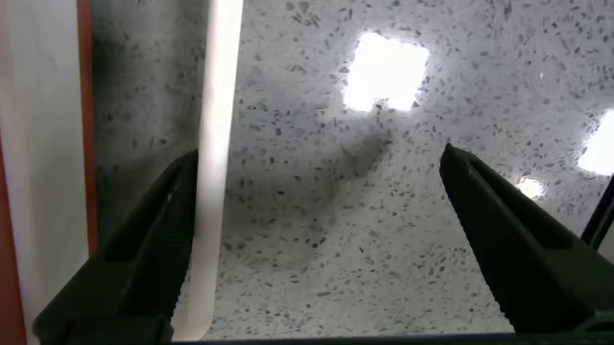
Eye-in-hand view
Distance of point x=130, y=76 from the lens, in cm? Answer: Point x=130, y=76 lies at roughly 12.3 cm from the camera.
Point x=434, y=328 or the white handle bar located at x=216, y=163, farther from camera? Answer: Looking at point x=434, y=328 and the white handle bar located at x=216, y=163, the one further back is point x=434, y=328.
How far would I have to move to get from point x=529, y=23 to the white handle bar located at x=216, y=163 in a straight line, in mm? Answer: The white handle bar located at x=216, y=163 lies at a distance from point x=529, y=23 of about 156 mm.
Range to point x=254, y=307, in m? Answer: The depth of point x=254, y=307 is 0.168 m.
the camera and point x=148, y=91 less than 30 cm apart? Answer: Yes.
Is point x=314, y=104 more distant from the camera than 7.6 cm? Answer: Yes.
